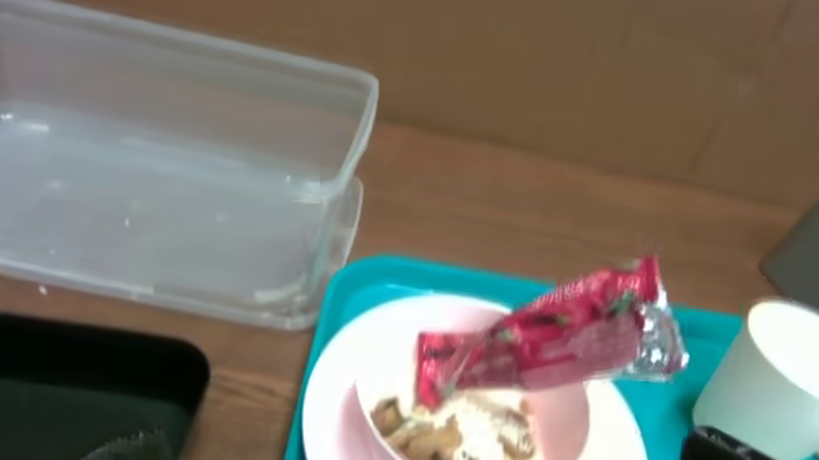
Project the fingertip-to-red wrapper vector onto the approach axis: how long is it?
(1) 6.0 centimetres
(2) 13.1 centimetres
(2)
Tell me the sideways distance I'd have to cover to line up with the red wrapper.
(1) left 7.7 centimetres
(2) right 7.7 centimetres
(2)
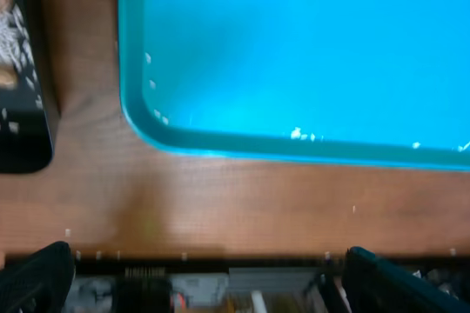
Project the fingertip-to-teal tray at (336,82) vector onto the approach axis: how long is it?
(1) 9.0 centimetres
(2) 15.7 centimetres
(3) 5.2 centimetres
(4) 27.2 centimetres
(2)
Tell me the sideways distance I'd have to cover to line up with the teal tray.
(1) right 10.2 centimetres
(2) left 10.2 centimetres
(1)
